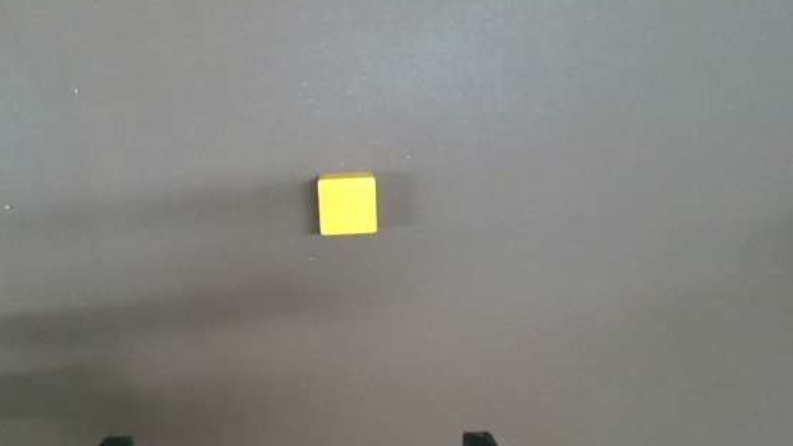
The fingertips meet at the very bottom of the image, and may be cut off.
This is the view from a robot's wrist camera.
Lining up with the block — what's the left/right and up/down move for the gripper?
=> Right 2.5 cm, up 5.4 cm.
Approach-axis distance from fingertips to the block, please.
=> 35.1 cm.
